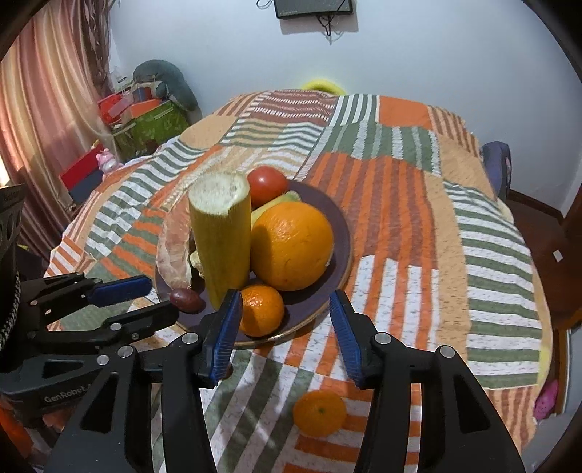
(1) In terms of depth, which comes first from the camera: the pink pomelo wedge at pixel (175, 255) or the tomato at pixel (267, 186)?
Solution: the pink pomelo wedge
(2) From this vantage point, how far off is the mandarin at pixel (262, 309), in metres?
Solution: approx. 0.14 m
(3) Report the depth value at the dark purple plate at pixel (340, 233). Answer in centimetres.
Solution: approx. 20 cm
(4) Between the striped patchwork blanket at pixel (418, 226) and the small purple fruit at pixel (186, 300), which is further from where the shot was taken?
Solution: the striped patchwork blanket
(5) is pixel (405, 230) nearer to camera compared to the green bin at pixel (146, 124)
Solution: yep
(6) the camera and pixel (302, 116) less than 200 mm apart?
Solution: nope
